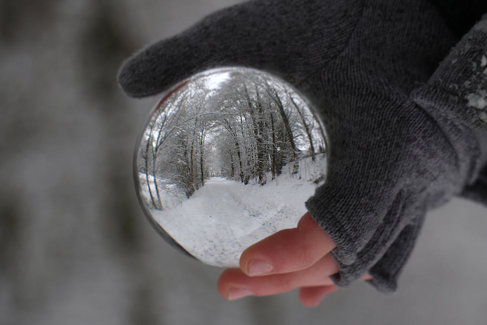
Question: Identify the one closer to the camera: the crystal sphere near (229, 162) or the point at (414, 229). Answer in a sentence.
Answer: It looks like the crystal sphere near (229, 162) is nearer.

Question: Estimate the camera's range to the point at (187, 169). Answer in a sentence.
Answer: The depth is 0.263 metres.

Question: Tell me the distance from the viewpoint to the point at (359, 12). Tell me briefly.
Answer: Roughly 0.322 metres.

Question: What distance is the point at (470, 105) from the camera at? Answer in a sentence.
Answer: It's roughly 0.281 metres from the lens.

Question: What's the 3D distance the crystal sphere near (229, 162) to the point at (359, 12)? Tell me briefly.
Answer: Estimated: 0.113 metres.

